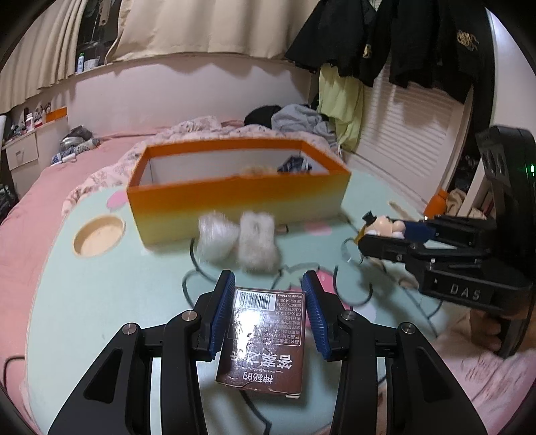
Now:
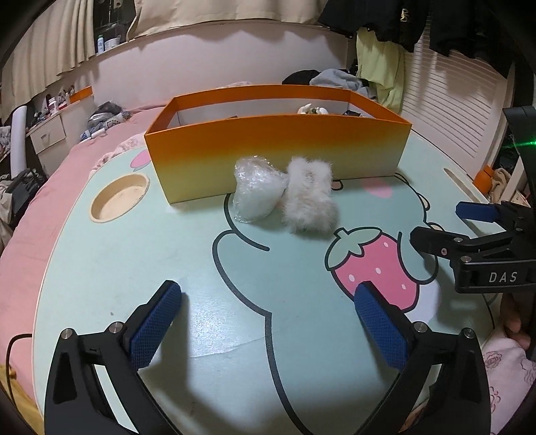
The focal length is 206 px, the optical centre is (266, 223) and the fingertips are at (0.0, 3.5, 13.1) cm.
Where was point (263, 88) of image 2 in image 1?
[224, 141]
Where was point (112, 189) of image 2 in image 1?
[91, 226]
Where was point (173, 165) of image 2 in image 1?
[149, 216]
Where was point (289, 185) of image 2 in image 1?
[240, 235]
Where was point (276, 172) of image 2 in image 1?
[231, 224]
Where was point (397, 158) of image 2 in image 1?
[338, 202]
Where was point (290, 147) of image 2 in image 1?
[243, 201]
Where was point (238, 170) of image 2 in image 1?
[201, 223]
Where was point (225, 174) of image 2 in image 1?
[191, 224]
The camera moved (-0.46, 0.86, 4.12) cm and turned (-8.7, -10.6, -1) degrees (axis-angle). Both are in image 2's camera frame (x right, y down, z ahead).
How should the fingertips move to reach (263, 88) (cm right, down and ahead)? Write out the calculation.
Match in image 1: (224, 141)
Lens distortion: too large to triangulate
Depth by eye ~ 21.8 cm
Right of the camera ~ -0.4 cm
Down from the camera ~ -17.0 cm
Offset = (right, down, depth) - fingertips = (-0.4, -17.0, 21.8) - (0.0, 3.5, 13.1) = (-0.4, -20.5, 8.7) cm
Between the fingers? no
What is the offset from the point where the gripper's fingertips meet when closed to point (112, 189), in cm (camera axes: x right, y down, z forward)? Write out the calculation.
Match in image 1: (91, 226)
Lens distortion: too large to triangulate
Depth by eye ~ 19.7 cm
Right of the camera ~ -18.9 cm
Down from the camera ~ -4.2 cm
Offset = (right, down, depth) - fingertips = (-18.9, -4.2, 19.7) - (0.0, 3.5, 13.1) = (-18.9, -7.7, 6.6) cm
Between the fingers? no
